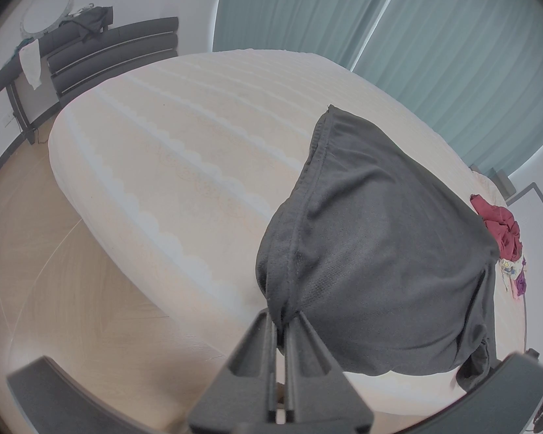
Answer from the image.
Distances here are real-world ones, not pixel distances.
- The point at [316, 203] to the point at [301, 83], how far? A rough figure will do.
- That's roughly 417 millimetres.
- Ranking the point at [419, 174] and the point at [316, 203] by distance from the camera, which comes out farther?
- The point at [419, 174].
- Report the depth value at the point at [191, 310]. A rough figure will do.
- Somewhere near 100 millimetres.
- Depth check: which is nearer the camera, the point at [301, 83] or the point at [155, 294]?
- The point at [155, 294] is closest.
- How much distance separates the camera from the point at [173, 256]? A rough figure will do.
- Approximately 115 millimetres.
